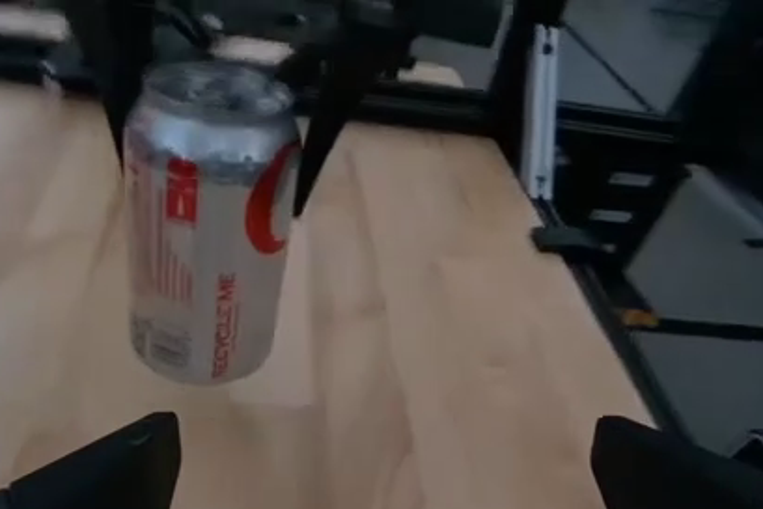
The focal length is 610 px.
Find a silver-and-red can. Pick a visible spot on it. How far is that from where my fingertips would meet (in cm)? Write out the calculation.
Where the fingertips would meet: pixel (394, 446), depth ≈ 11.0 cm
Silver-and-red can: pixel (211, 142), depth ≈ 20.2 cm
Forward = object depth - fingertip depth = 20.2 - 11.0 = 9.2 cm
Right of the fingertips ≈ -5.2 cm
Down from the fingertips ≈ -8.5 cm
Distance = √(forward² + right² + down²) = √(9.2² + (-5.2)² + (-8.5)²) = 13.6 cm
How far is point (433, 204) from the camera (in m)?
0.495
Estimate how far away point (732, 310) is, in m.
2.058
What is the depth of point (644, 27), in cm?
402.5
